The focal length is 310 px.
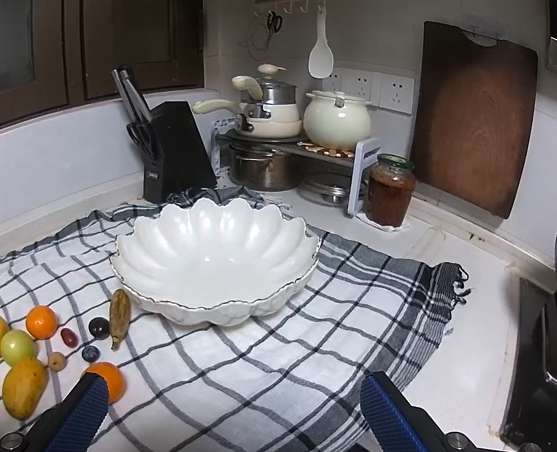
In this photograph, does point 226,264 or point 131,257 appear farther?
point 226,264

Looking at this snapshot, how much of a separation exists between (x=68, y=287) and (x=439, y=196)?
79.9cm

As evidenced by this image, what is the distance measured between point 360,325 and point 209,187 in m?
0.524

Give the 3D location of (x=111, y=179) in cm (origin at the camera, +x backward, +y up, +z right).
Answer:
(-66.7, 12.5, -38.8)

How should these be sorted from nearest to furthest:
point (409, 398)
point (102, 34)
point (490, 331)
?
point (409, 398)
point (490, 331)
point (102, 34)

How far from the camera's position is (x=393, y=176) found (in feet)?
2.019

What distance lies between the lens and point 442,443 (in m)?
0.061

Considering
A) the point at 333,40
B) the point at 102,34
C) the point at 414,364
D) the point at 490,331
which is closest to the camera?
the point at 414,364

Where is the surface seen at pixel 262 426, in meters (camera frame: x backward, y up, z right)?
(-0.252, -0.188, -0.011)

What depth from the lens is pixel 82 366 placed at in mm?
275

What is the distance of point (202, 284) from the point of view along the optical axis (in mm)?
430

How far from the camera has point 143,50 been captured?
672 mm

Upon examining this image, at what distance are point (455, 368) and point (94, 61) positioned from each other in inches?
35.69

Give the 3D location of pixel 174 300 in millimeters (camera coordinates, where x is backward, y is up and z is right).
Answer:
(-388, -96, -137)

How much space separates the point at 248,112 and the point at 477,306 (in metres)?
0.635

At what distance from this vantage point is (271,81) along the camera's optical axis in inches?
28.10

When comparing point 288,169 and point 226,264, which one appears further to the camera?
point 288,169

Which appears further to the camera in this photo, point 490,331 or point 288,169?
point 288,169

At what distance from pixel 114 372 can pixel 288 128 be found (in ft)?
2.139

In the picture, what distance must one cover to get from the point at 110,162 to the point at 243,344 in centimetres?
55.1

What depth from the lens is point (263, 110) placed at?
720mm

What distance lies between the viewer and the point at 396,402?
8.2 cm

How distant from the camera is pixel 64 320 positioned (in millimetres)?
335
